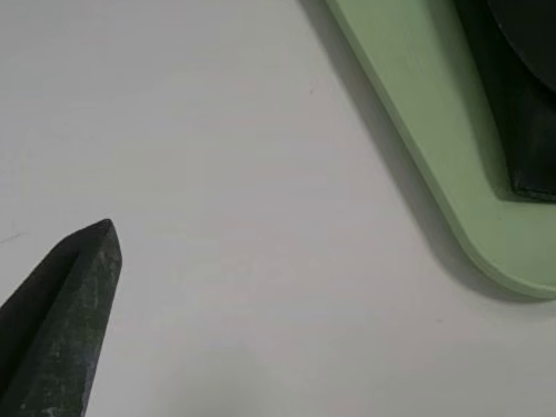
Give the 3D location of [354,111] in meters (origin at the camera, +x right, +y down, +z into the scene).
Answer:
(0.031, -0.038, 0.289)

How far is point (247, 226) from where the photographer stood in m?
0.26

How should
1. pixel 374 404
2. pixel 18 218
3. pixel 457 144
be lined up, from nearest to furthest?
pixel 374 404
pixel 18 218
pixel 457 144

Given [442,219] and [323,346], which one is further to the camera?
[442,219]

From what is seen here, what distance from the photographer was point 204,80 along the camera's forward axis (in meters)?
0.29

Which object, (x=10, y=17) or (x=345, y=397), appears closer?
(x=345, y=397)

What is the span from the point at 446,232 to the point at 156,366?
116 mm

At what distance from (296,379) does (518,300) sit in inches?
3.46

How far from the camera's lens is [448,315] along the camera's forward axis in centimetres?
25.0

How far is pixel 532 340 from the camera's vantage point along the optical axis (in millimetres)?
248

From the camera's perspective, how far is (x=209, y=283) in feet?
0.81

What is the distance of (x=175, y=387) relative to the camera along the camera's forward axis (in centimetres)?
22.9

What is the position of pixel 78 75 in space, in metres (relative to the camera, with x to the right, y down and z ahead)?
(-0.076, -0.050, 0.285)

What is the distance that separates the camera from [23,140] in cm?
26.9

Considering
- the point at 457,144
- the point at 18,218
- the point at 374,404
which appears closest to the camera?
the point at 374,404

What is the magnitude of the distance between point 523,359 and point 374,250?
0.215ft

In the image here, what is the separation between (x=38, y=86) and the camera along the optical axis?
0.28 metres

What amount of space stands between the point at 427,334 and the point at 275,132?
9.6 cm

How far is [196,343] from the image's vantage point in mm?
237

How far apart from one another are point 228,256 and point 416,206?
2.91 inches

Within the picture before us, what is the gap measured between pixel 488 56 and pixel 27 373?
9.56 inches

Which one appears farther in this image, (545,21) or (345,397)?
(545,21)

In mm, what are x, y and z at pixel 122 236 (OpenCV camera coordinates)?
(-53, 10, 254)
